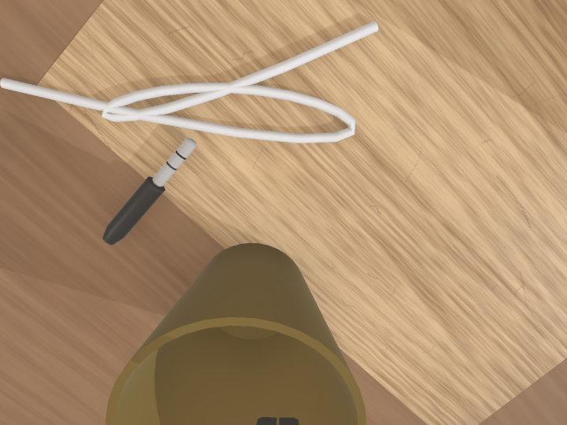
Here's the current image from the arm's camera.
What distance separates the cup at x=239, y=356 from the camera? 0.227 m
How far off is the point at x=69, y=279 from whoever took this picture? 0.232 m
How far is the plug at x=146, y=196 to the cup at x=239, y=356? 0.101 m
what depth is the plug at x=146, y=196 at 0.208 m
